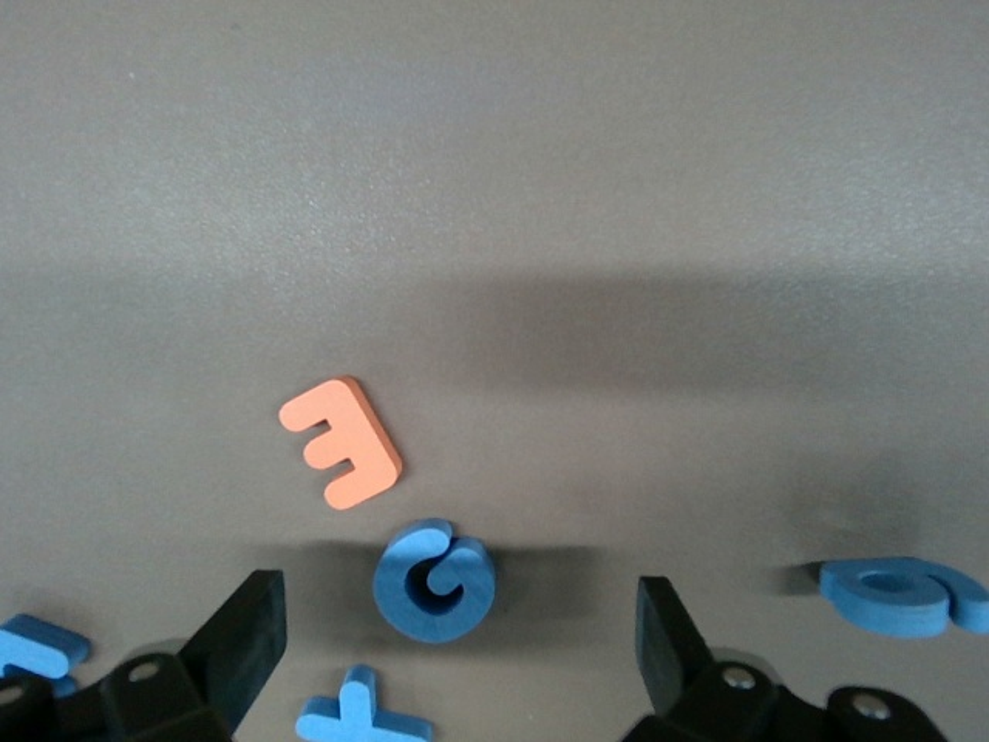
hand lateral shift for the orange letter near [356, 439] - 3 cm left
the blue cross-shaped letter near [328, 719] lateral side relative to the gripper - left
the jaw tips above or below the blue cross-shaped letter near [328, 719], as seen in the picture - above
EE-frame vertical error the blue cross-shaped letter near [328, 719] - 3 cm down
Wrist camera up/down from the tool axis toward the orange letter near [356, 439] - up
